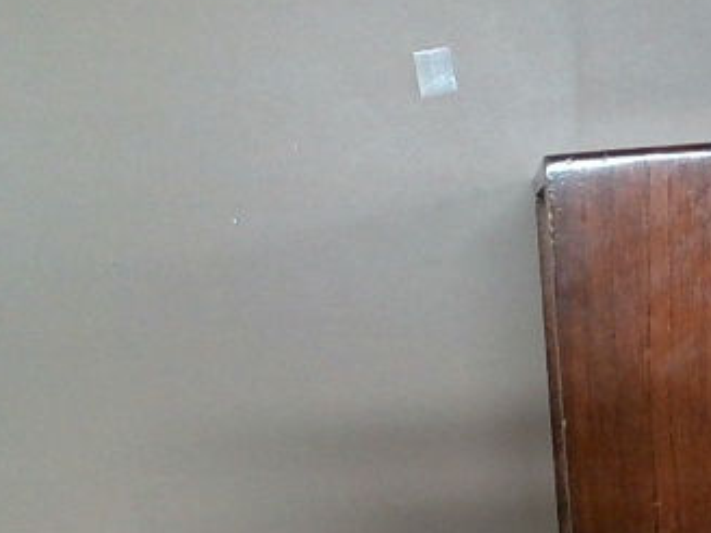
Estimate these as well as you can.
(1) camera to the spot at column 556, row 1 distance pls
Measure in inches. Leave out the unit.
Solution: 21.2
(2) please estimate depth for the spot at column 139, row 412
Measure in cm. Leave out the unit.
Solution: 60.5
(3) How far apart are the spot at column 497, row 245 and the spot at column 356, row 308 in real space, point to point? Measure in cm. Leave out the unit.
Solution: 10.4
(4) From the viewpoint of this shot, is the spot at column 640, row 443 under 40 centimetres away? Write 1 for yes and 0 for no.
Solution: 1
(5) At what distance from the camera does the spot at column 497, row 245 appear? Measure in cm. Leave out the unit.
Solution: 55.4
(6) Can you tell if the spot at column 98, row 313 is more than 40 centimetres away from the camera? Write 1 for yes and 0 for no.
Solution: 1
